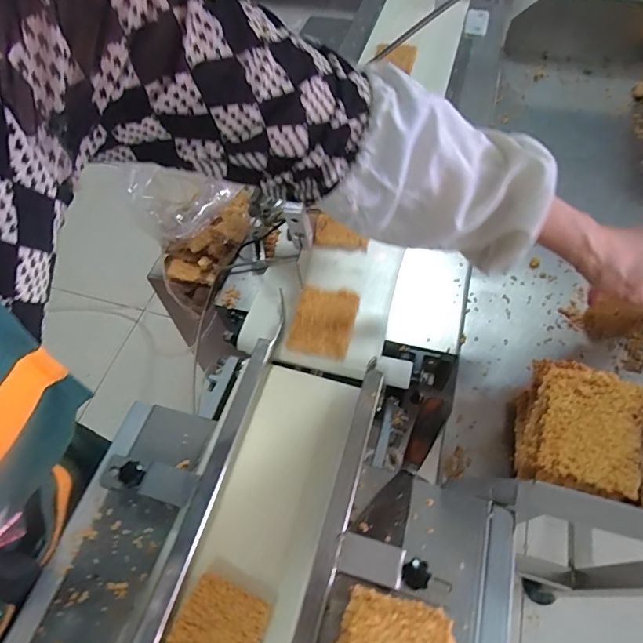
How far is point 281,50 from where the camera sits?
22.9cm

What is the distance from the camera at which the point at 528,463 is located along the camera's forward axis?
38.1 centimetres

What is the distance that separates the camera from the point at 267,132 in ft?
0.814

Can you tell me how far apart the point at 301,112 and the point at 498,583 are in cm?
40.1

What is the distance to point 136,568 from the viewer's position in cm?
39.8

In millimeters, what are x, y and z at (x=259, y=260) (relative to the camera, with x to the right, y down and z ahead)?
(-80, -78, 580)

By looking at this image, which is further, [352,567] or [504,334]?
[504,334]

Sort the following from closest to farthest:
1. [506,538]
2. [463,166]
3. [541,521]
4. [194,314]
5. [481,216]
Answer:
1. [463,166]
2. [481,216]
3. [506,538]
4. [194,314]
5. [541,521]

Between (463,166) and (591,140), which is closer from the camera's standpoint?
(463,166)

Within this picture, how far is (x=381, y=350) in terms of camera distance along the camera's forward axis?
20.36 inches

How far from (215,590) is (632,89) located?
36.08 inches

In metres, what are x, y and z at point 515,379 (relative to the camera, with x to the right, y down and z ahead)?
(0.208, 0.063, 0.486)

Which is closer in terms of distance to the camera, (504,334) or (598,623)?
(504,334)

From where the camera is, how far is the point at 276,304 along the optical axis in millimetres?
553

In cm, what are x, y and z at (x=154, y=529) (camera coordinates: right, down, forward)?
(-15.2, 19.0, 41.4)

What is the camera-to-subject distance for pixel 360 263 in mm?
576

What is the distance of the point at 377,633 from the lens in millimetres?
326

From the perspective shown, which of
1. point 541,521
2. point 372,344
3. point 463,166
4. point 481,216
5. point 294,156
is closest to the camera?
point 294,156

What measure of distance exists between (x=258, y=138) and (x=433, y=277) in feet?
1.208

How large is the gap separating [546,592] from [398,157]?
3.530ft

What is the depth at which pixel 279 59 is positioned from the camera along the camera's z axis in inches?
8.99

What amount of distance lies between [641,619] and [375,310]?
0.989 meters

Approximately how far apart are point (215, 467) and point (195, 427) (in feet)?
0.180
